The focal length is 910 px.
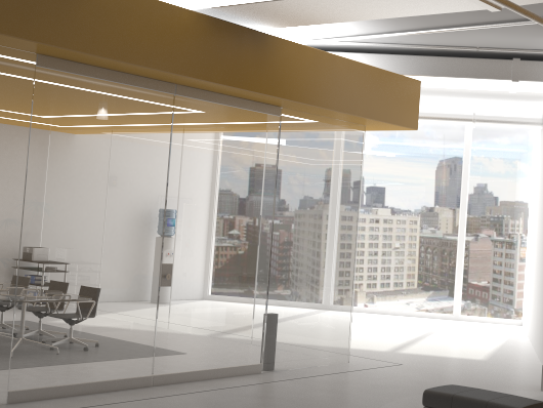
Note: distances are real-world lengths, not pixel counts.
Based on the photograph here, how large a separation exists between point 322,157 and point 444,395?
4.49 m

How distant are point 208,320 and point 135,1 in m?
3.71

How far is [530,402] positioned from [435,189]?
12002 mm

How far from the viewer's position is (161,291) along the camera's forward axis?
10.0 metres

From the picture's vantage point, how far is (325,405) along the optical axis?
9444 millimetres

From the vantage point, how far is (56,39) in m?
8.37

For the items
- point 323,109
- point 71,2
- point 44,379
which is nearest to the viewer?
point 71,2

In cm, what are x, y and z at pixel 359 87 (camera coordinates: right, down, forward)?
(113, -150, 1162)

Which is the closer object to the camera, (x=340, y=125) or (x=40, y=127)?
(x=40, y=127)

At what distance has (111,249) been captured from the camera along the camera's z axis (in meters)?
9.53

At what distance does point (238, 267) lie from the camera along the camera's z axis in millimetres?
10882

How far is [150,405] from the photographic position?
8999 mm

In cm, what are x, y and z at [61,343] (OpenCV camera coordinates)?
(-203, 137, 915)

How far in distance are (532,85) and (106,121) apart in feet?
21.6

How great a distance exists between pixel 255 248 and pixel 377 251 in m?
9.20

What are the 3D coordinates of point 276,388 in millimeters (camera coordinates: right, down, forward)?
(59, 2066, 10286)

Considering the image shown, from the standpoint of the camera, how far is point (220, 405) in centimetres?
917

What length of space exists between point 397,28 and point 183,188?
3.71m

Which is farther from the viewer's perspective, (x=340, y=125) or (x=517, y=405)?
(x=340, y=125)

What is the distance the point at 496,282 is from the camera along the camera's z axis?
63.4 ft

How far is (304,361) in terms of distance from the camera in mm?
11818

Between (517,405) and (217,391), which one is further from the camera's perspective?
(217,391)

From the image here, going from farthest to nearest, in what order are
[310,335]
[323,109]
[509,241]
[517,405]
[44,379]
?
[509,241]
[310,335]
[323,109]
[44,379]
[517,405]
